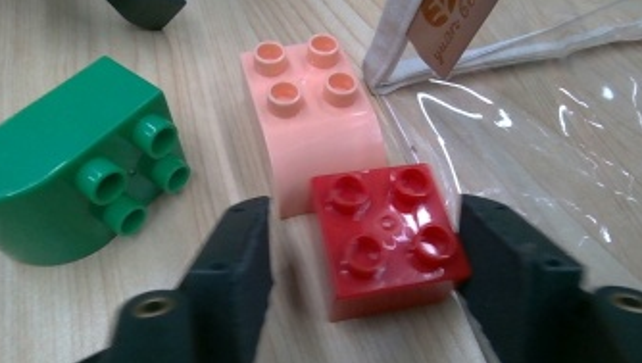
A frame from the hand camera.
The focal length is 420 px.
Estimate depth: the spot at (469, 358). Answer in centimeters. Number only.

10.0

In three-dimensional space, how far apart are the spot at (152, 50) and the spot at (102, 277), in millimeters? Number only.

85

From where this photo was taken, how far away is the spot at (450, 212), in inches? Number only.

4.7

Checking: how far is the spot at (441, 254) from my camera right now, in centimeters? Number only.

8.8

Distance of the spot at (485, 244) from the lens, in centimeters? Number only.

7.8

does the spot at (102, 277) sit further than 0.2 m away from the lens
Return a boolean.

false

